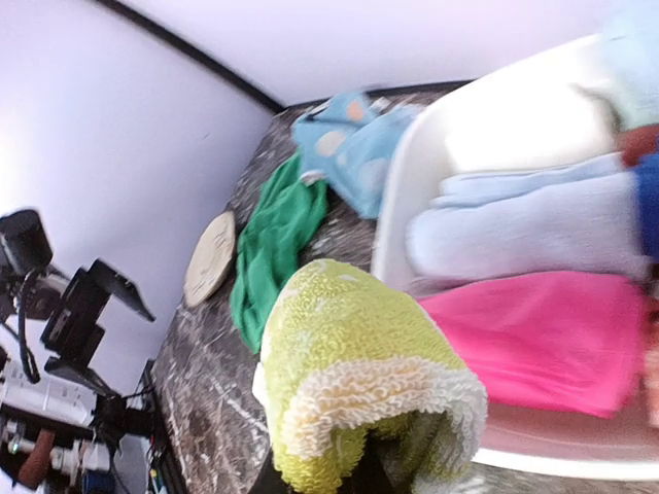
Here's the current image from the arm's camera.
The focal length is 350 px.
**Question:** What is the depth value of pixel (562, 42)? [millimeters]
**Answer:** 237 millimeters

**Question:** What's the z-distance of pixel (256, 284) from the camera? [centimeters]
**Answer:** 49.2 centimeters

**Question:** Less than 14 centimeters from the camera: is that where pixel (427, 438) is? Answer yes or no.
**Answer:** yes

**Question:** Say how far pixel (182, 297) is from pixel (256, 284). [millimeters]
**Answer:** 371 millimeters

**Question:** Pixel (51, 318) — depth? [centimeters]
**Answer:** 28.8 centimeters

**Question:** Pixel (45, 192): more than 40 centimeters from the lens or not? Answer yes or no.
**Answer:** yes

